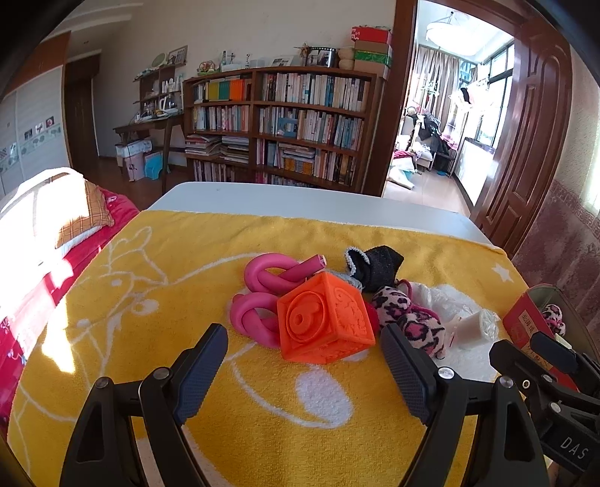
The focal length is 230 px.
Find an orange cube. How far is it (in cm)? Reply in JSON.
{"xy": [325, 318], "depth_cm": 15.1}
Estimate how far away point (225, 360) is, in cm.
18.2
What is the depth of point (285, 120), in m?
1.348
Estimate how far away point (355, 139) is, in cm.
124.1
